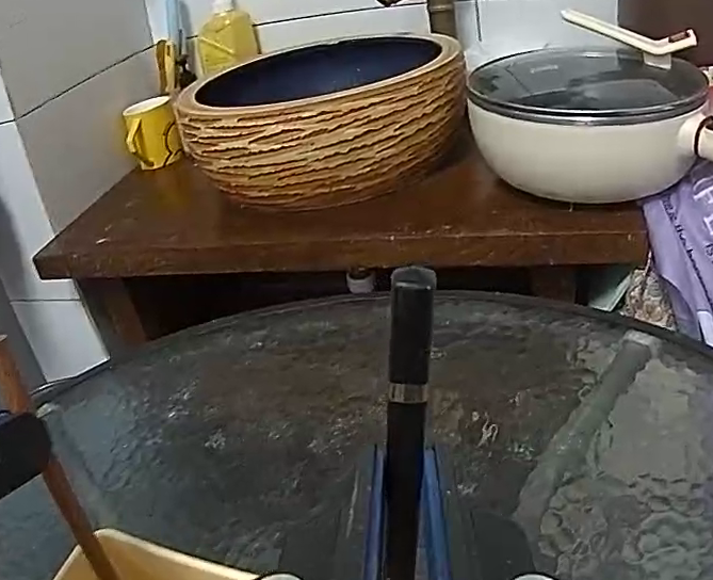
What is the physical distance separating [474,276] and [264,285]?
49.6 cm

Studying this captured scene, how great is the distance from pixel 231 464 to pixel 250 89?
0.667m

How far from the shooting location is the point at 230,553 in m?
0.394

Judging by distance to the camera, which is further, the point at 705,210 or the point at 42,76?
the point at 42,76

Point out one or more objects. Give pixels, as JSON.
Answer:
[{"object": "black chopstick", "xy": [406, 353]}]

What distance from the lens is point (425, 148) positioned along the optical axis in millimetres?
783

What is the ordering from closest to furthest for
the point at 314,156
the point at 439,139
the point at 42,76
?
the point at 314,156 → the point at 439,139 → the point at 42,76

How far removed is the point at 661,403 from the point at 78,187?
0.884 metres

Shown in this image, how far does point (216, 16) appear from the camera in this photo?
103.3 cm

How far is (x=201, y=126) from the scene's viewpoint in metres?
0.756

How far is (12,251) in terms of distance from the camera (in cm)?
95.9

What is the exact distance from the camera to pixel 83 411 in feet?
1.784

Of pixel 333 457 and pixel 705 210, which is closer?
pixel 333 457

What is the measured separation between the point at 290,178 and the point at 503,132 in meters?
0.250

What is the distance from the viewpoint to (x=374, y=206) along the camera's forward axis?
2.571 ft

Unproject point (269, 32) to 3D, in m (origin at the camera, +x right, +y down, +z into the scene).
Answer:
(-0.159, -0.456, 1.098)

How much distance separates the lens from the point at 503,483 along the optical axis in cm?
40.5

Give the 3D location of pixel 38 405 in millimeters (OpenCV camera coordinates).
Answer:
(-300, 107, 560)
